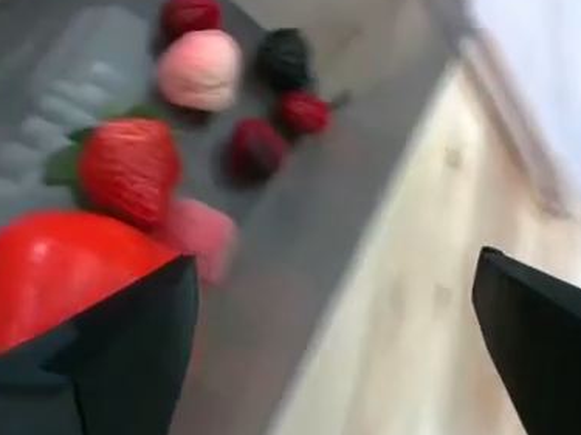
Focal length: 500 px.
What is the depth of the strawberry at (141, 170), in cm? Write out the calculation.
Physical size ≈ 3.0 cm
Opposite edges: (86, 143), (174, 186)
Apparent size = √((174 − 86)² + (186 − 143)²) = 98 px
Distance = focal length × physical size / apparent size = 500 × 3.0 / 98 = 15.3 cm
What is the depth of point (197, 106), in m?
0.19
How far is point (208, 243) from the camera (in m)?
0.16
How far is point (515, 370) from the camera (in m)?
0.09
